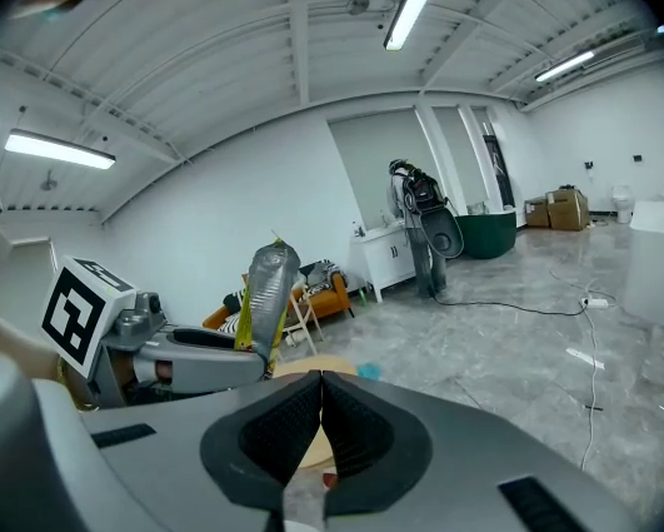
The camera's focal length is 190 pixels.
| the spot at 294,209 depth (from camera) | 2.4 meters. |
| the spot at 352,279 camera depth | 2.6 meters. |
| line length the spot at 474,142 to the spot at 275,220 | 3.8 meters. |
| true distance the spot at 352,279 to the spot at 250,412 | 2.6 meters. |
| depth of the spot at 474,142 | 2.7 meters. |
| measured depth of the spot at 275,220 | 2.4 meters. |
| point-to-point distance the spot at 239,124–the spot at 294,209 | 1.4 meters. |
